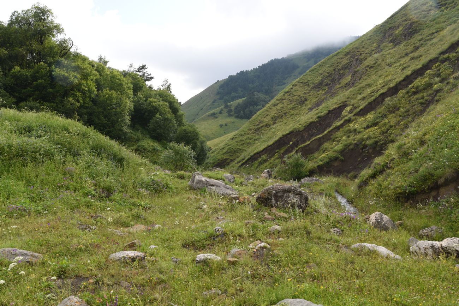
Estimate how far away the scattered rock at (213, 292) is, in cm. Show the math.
Opposite edges: (202, 293), (221, 292)
Actual size ≈ 36.8 cm
Size in pixels = sqrt((221 - 202)^2 + (293 - 292)^2) = 19 px
Focal length ≈ 230 px
Depth = focal length * actual size / size in pixels = 230 * 36.8 / 19 = 445.5 cm
